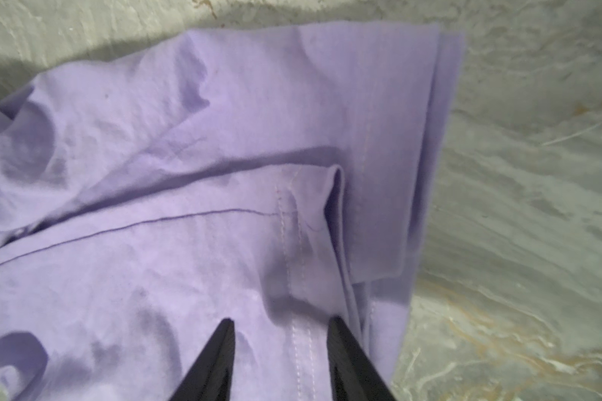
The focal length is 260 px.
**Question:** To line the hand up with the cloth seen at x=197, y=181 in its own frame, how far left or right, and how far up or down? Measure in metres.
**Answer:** left 0.039 and up 0.040

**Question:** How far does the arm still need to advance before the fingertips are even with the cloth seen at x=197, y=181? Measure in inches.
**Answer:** 1.5

